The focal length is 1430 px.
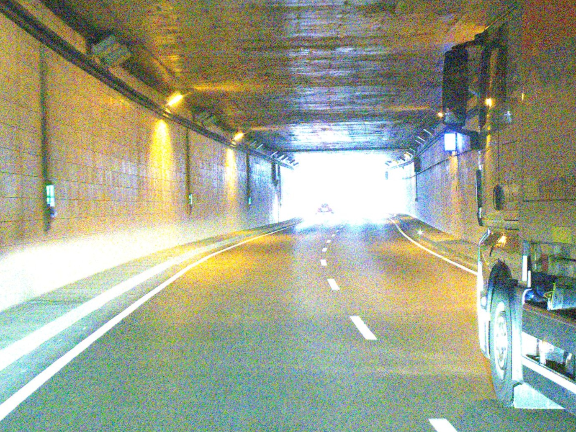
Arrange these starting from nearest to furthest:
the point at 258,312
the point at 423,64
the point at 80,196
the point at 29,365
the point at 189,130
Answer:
1. the point at 29,365
2. the point at 258,312
3. the point at 80,196
4. the point at 423,64
5. the point at 189,130

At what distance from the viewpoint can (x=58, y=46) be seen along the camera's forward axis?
21187 millimetres

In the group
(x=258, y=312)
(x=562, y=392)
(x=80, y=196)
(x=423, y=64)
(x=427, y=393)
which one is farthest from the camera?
(x=423, y=64)

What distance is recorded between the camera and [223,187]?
53.6m

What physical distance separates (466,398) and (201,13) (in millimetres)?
13663

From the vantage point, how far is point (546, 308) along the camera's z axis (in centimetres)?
983

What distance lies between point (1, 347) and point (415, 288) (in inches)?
497

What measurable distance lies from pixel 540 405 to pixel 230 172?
4702 centimetres

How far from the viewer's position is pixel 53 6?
2076 centimetres

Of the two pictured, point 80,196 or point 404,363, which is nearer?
point 404,363

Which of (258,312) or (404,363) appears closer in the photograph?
(404,363)

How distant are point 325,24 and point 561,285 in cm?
1625

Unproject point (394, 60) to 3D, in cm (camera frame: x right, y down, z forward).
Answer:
(245, -356, 3303)

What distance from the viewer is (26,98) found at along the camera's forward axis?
1829cm

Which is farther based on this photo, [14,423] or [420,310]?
[420,310]

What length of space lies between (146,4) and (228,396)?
12.5 metres

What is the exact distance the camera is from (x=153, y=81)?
34.8 meters

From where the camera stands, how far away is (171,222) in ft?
124

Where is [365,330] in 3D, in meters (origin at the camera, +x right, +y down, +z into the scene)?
(0.89, 1.31, 16.46)

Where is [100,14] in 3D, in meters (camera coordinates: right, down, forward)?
(-3.06, -3.26, 23.36)

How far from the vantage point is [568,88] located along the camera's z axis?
28.1ft

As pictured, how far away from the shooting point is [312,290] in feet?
78.8

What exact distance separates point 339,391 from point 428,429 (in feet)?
6.49
